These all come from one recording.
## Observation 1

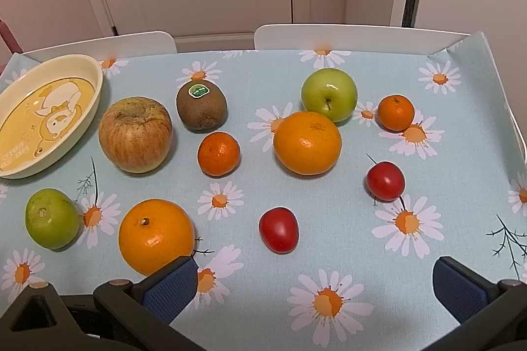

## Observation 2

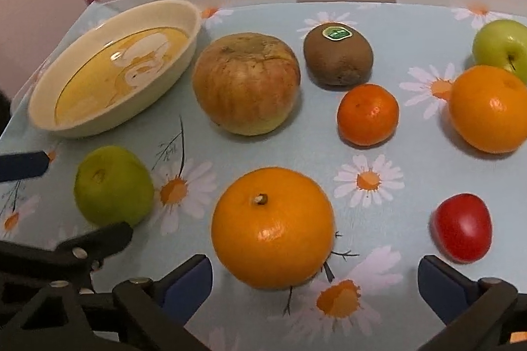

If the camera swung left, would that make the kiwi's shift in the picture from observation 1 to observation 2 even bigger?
yes
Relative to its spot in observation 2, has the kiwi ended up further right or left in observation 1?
left
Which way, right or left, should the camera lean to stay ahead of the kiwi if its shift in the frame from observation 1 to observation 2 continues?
right
